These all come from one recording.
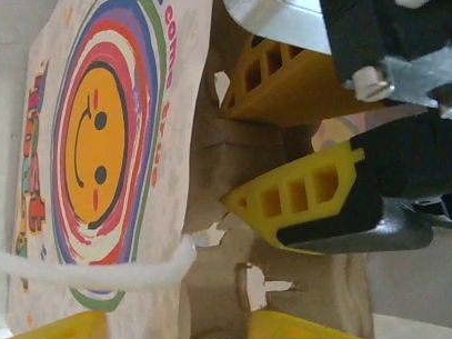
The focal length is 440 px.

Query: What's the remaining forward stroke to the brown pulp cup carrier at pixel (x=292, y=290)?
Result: 7 cm.
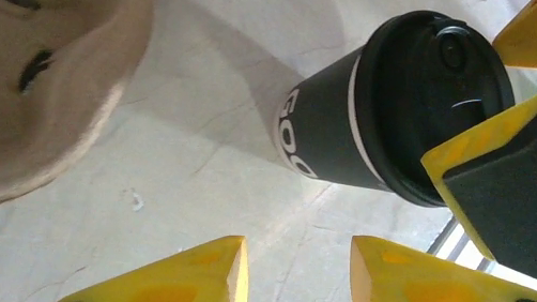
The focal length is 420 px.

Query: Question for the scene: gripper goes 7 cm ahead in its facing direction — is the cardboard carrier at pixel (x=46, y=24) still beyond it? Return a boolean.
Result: True
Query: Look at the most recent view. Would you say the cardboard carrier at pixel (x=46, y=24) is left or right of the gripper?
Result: Left.
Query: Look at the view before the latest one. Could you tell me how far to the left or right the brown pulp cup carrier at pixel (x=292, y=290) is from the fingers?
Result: Right by 5 cm.
